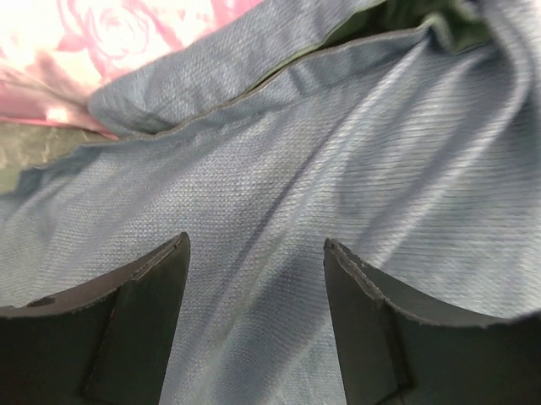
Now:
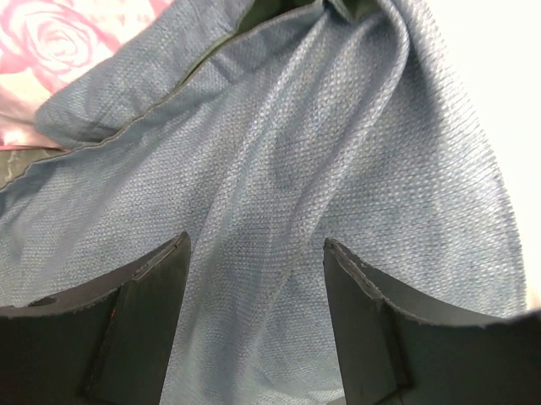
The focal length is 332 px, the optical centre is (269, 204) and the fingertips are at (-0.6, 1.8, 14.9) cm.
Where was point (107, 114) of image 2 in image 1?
[167, 107]
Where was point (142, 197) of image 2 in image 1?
[191, 198]
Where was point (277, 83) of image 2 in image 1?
[362, 104]
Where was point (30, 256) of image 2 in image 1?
[61, 239]
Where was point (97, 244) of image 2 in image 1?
[136, 239]
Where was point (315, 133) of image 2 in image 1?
[395, 163]
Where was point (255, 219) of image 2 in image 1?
[309, 242]
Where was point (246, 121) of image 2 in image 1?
[315, 138]
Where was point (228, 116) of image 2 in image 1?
[296, 130]
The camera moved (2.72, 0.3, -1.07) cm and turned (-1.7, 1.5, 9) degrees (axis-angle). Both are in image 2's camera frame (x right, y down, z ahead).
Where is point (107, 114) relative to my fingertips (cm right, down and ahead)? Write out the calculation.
Match in image 1: (167, 107)
Lens distortion: small
Corrected for the turn = (167, 107) rotated by (1.7, -1.5, -9) degrees = (142, 114)
Parallax in x = 142 - 107 = 35 px
Pixels from centre = 142 - 269 = -127 px
Depth = (focal length * move right - pixels from centre * move ahead) / parallax = (332 * 2.72 - (-127) * (-1.07)) / 35 = (903.04 - 135.89) / 35 = 767.15 / 35 = 21.9 cm
Right of the camera = (x - centre x) * depth / focal length = (107 - 269) * 21.9 / 332 = -10.7 cm
Down from the camera = (y - centre y) * depth / focal length = (114 - 204) * 21.9 / 332 = -5.9 cm
From the fingertips = (right, down, depth) - fingertips = (-10.7, -5.9, 21.9) - (-0.6, 1.8, 14.9) = (-10.1, -7.7, 7.0) cm
Between the fingers? no
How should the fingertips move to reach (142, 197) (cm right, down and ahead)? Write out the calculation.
Match in image 1: (191, 198)
Lens distortion: small
Corrected for the turn = (191, 198) rotated by (1.7, -1.5, -9) degrees = (181, 201)
Parallax in x = 181 - 142 = 39 px
Pixels from centre = 181 - 269 = -88 px
Depth = (focal length * move right - pixels from centre * move ahead) / parallax = (332 * 2.72 - (-88) * (-1.07)) / 39 = (903.04 - 94.16) / 39 = 808.88 / 39 = 20.7 cm
Right of the camera = (x - centre x) * depth / focal length = (142 - 269) * 20.7 / 332 = -7.9 cm
Down from the camera = (y - centre y) * depth / focal length = (197 - 204) * 20.7 / 332 = -0.4 cm
From the fingertips = (right, down, depth) - fingertips = (-7.9, -0.4, 20.7) - (-0.6, 1.8, 14.9) = (-7.3, -2.2, 5.8) cm
Between the fingers? no
